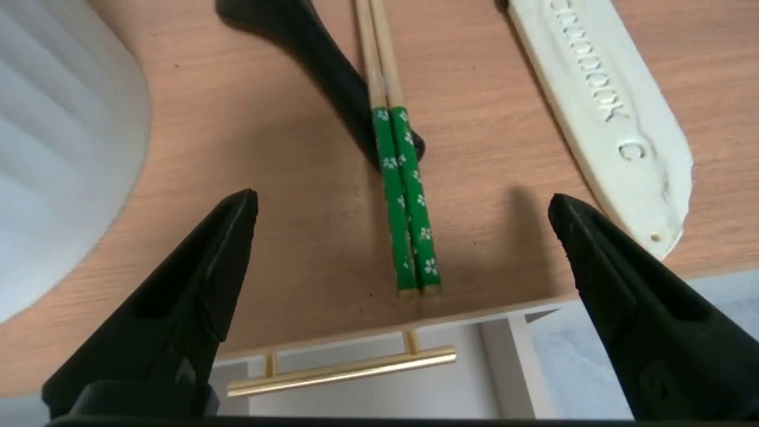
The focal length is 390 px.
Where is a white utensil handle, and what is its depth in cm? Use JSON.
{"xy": [608, 109], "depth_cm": 15.5}
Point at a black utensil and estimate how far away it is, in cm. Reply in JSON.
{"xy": [317, 62], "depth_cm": 16.8}
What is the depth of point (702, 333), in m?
0.070
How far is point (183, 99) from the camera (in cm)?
18.5
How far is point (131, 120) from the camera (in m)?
0.161
